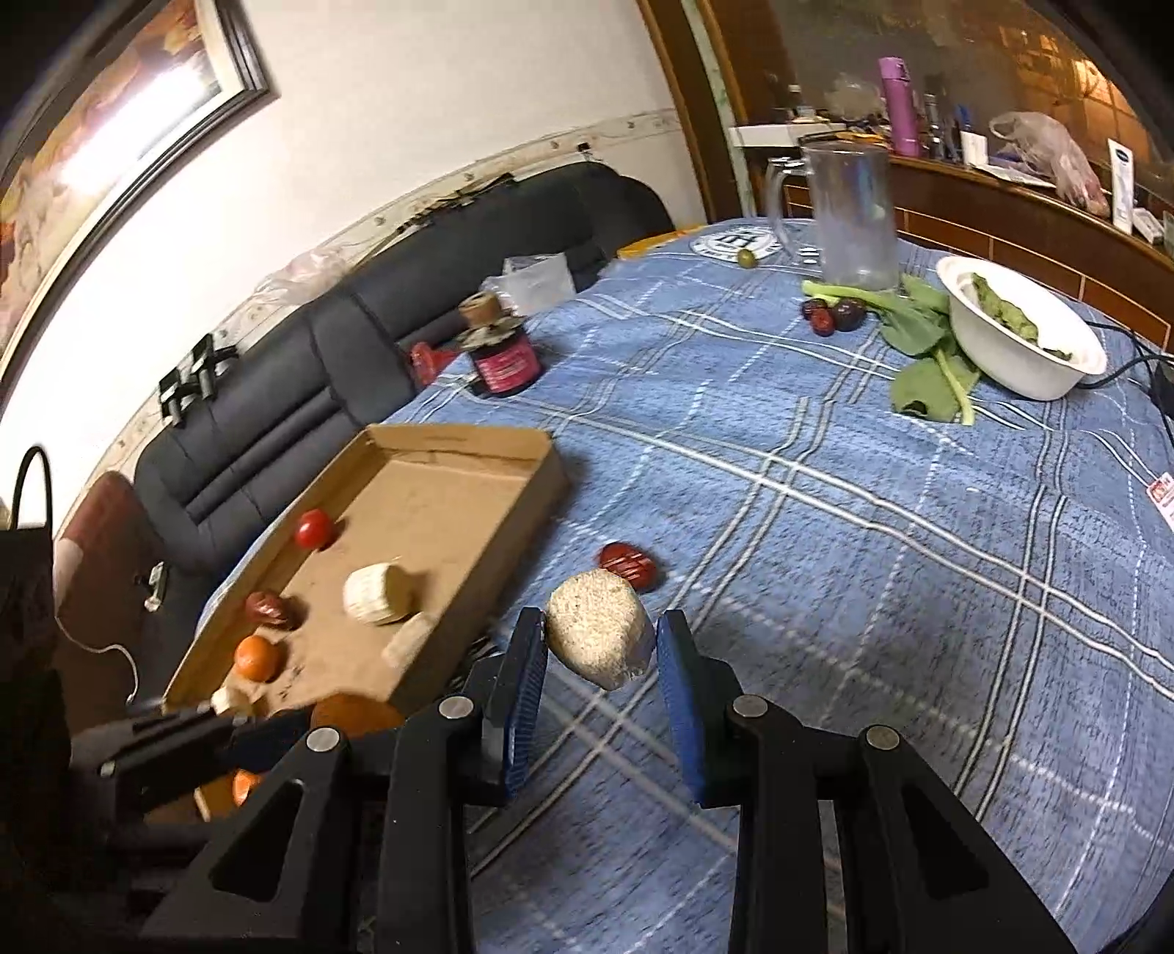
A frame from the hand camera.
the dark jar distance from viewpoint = 36.0 centimeters.
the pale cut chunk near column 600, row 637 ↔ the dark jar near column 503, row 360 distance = 30.5 centimeters.
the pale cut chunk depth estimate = 10.9 centimeters.
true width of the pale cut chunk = 2.6 centimeters.
